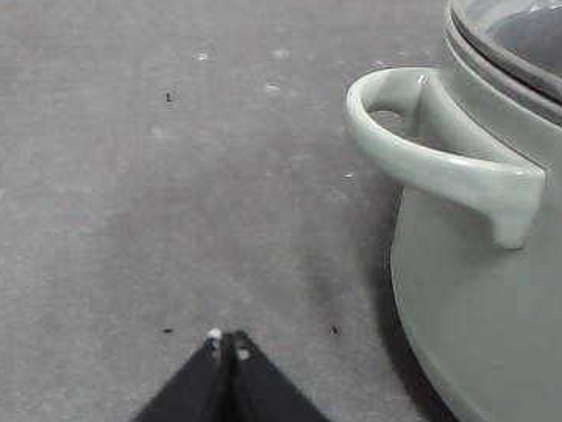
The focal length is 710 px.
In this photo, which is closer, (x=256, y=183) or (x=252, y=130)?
(x=256, y=183)

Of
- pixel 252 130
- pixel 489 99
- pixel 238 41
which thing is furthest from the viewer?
pixel 238 41

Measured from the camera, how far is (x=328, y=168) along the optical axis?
429 mm

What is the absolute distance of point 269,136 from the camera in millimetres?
460

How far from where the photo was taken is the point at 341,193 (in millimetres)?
405

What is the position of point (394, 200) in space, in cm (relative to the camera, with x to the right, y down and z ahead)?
(6.3, -0.6, 40.1)

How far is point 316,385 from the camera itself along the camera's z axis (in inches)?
11.24

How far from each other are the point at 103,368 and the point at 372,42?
39.8 cm

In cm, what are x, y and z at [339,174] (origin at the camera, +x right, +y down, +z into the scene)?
(3.4, -2.2, 42.2)

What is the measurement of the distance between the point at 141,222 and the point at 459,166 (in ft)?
0.739

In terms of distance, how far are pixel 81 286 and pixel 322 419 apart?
0.254m

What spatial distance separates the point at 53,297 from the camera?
12.68 inches

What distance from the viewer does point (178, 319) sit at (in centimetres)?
31.4

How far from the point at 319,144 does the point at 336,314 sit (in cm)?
15.9

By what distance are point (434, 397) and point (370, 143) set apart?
12.9 centimetres

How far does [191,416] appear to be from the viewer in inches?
3.75

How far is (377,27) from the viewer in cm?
62.8

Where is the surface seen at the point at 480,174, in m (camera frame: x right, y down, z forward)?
(0.051, -0.010, 0.188)

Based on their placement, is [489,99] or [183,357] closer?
[489,99]

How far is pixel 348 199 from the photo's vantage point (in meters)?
0.401

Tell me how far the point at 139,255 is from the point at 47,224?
2.34 inches

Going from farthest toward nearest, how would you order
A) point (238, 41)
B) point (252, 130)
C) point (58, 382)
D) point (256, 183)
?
point (238, 41) → point (252, 130) → point (256, 183) → point (58, 382)

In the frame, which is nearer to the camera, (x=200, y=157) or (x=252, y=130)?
(x=200, y=157)
